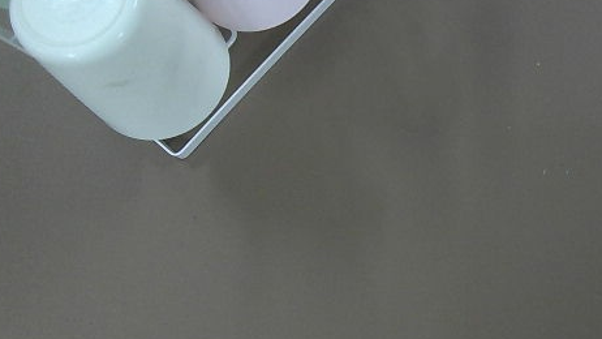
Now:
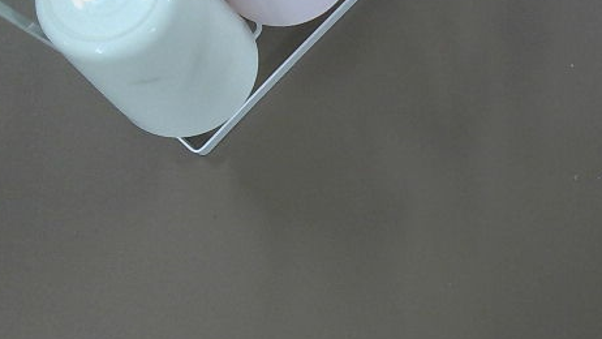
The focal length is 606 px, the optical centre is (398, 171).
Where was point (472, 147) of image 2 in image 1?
[443, 145]
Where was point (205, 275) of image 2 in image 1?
[186, 275]
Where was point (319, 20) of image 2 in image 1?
[292, 24]
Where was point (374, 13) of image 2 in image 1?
[346, 18]
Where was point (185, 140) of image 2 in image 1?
[163, 143]
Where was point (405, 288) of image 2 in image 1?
[381, 283]
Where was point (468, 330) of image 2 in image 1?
[443, 322]
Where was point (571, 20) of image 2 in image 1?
[536, 20]
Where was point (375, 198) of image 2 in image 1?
[351, 196]
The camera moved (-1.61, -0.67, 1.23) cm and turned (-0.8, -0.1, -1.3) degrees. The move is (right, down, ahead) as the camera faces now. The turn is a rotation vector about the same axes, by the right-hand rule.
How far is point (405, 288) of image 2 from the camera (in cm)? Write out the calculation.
Match in image 1: (381, 283)
Lens distortion: small
With the camera's turn undone = (381, 283) rotated by (0.8, 0.1, 1.3) degrees = (380, 274)
Parallax in x = 380 − 405 = -25 px
Pixels from centre = 380 − 398 = -18 px
Depth = (focal length × move right − pixels from centre × move ahead) ÷ parallax = (606 × (-1.61) − (-18) × 1.23) ÷ (-25) = (-975.66 − (-22.14)) ÷ (-25) = -953.52 ÷ (-25) = 38.1 cm
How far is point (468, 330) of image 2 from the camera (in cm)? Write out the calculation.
Match in image 1: (443, 322)
Lens distortion: small
With the camera's turn undone = (443, 322) rotated by (0.8, 0.1, 1.3) degrees = (441, 314)
Parallax in x = 441 − 468 = -27 px
Pixels from centre = 441 − 398 = 43 px
Depth = (focal length × move right − pixels from centre × move ahead) ÷ parallax = (606 × (-1.61) − 43 × 1.23) ÷ (-27) = (-975.66 − 52.89) ÷ (-27) = -1028.55 ÷ (-27) = 38.1 cm
